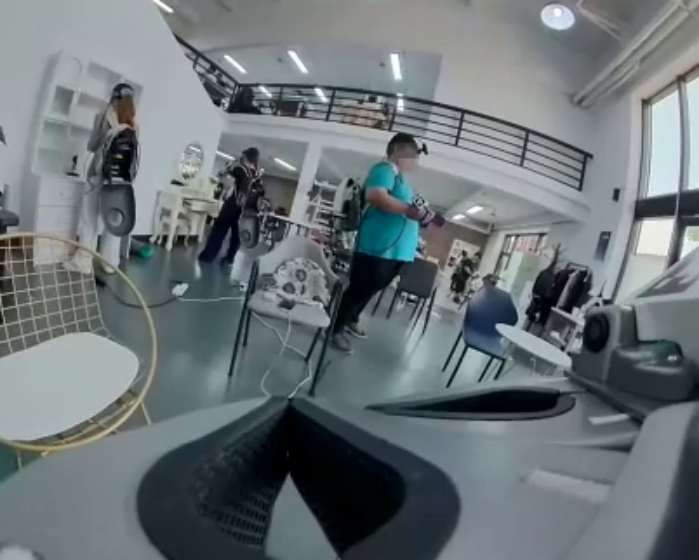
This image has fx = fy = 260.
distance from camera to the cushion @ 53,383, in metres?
The cushion @ 53,383 sits about 0.32 m away.

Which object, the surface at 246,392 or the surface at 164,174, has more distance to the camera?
I'd go with the surface at 164,174.

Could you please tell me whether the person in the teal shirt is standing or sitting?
The person in the teal shirt is standing.

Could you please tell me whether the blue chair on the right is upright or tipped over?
The blue chair is upright.

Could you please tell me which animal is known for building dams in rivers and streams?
The beaver

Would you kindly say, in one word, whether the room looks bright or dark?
Bright

